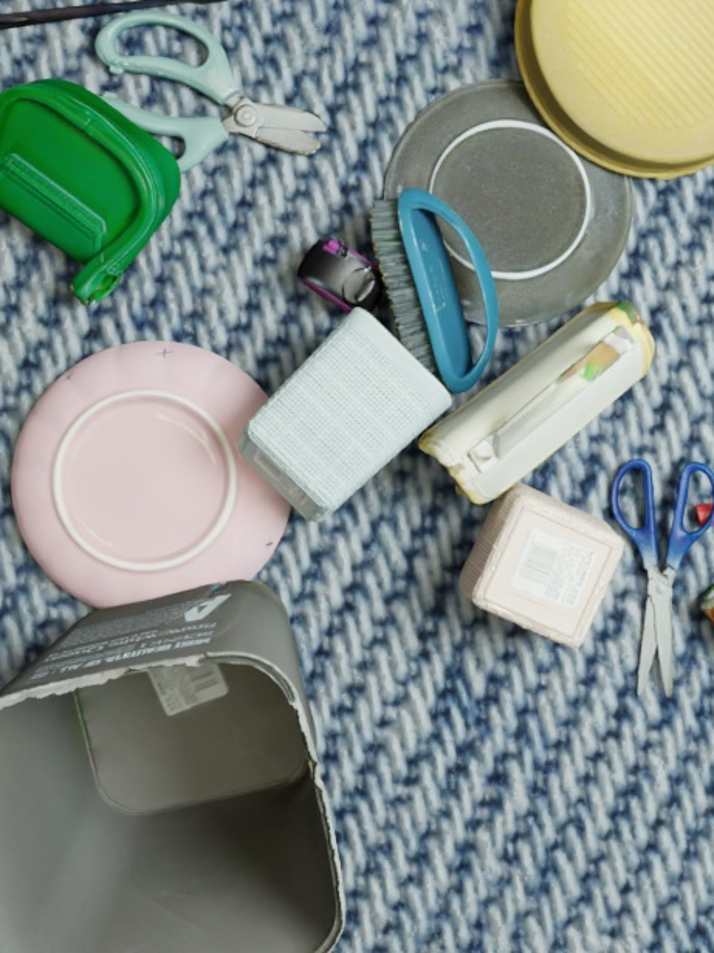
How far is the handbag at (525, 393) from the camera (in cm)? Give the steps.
Endpoints: (450, 473), (645, 322)
Physical size ≈ 16.1 cm
Size in pixels = √((645 − 450)² + (473 − 322)²) = 247 px
Focal length ≈ 1420 px
Distance = focal length × physical size ÷ size in pixels = 1420 × 16.1 ÷ 247 = 92.6 cm
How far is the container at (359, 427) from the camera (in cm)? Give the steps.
Endpoints: (273, 486), (408, 351)
Physical size ≈ 12.7 cm
Size in pixels = √((408 − 273)² + (486 − 351)²) = 191 px
Distance = focal length × physical size ÷ size in pixels = 1420 × 12.7 ÷ 191 = 94.4 cm
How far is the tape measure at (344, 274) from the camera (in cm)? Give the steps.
Endpoints: (306, 253), (377, 299)
Physical size ≈ 5.9 cm
Size in pixels = √((377 − 306)² + (299 − 253)²) = 85 px
Distance = focal length × physical size ÷ size in pixels = 1420 × 5.9 ÷ 85 = 98.6 cm
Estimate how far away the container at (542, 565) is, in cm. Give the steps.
Endpoints: (477, 535), (606, 594)
Physical size ≈ 9.5 cm
Size in pixels = √((606 − 477)² + (594 − 535)²) = 142 px
Distance = focal length × physical size ÷ size in pixels = 1420 × 9.5 ÷ 142 = 95.0 cm
